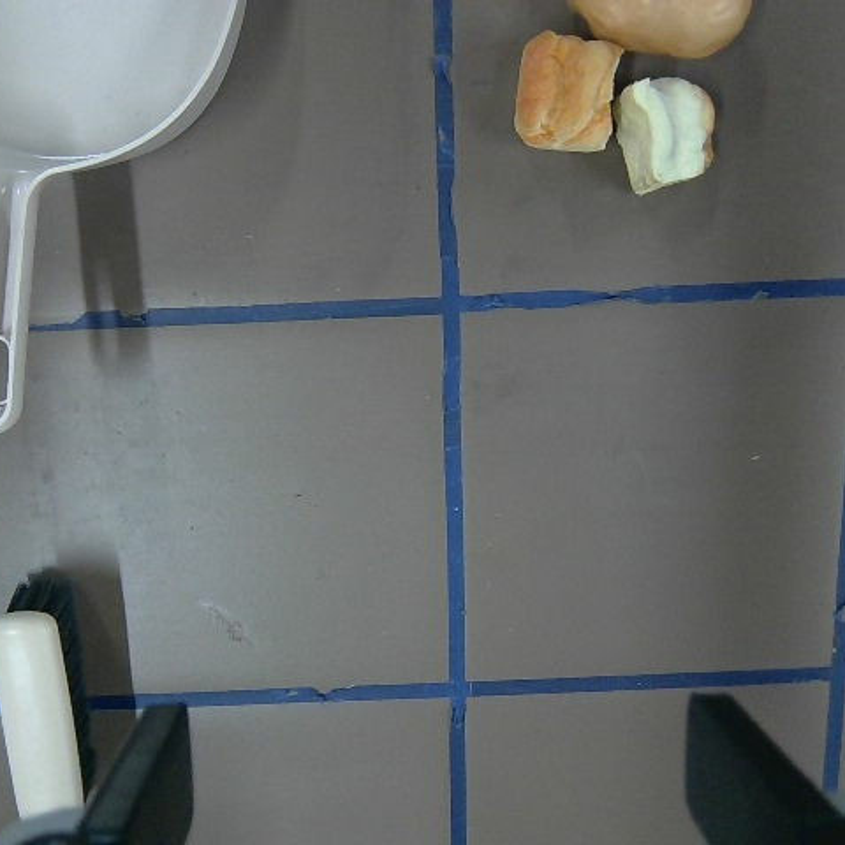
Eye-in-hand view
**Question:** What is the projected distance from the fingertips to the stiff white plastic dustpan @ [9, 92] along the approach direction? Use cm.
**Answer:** 31.6 centimetres.

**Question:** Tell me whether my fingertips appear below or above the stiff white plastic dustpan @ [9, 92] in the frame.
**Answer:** Below.

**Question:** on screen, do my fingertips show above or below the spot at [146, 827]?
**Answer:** Above.

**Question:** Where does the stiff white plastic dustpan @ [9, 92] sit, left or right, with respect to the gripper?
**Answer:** Left.

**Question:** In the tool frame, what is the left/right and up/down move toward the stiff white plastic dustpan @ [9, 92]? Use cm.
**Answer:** Left by 21.3 centimetres, up by 20.7 centimetres.

